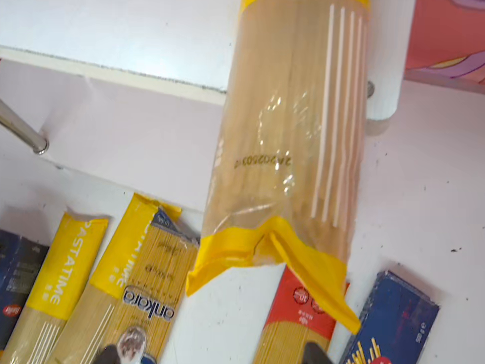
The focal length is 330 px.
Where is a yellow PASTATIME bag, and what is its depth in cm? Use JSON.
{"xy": [284, 181], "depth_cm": 13.6}
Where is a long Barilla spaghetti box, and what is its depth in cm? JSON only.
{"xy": [383, 351], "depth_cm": 40.1}
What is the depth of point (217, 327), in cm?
48.1
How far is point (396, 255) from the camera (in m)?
0.474
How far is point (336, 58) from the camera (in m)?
0.160
